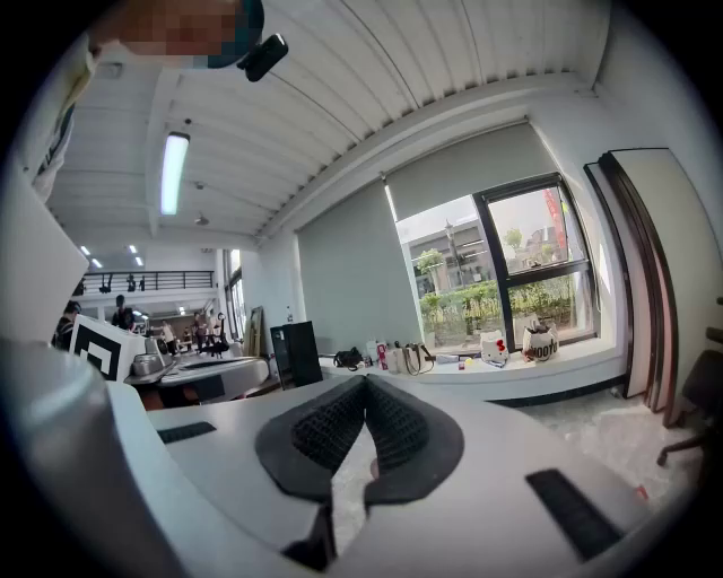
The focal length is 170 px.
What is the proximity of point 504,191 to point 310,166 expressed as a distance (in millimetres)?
2196

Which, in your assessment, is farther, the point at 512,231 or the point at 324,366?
the point at 324,366

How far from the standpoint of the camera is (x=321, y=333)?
7.969ft

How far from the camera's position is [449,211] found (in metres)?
1.558

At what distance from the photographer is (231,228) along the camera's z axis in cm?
252.4

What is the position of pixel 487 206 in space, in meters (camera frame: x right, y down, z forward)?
(1.175, -0.782, 1.328)

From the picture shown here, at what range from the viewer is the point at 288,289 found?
260.7 cm

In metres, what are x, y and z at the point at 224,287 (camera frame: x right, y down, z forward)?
(-4.608, -0.019, 4.703)

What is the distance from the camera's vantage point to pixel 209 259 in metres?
4.569

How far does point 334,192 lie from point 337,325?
69.91 inches

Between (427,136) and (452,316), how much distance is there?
189.0cm

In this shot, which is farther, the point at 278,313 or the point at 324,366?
the point at 278,313

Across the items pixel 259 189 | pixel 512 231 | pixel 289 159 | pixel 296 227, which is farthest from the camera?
pixel 296 227

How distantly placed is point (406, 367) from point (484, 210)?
1.673 meters

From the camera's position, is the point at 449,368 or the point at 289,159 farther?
the point at 289,159

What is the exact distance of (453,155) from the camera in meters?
1.400

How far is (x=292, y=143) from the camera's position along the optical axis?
4.719ft

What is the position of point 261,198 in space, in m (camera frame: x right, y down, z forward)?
(-1.509, -1.323, 2.120)

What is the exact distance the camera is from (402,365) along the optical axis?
4.992ft

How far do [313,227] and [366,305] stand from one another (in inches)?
58.34

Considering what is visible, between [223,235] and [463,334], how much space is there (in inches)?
156.46

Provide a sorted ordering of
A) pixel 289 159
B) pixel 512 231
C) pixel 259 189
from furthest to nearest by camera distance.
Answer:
pixel 259 189 > pixel 289 159 > pixel 512 231

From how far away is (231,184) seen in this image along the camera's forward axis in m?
1.668
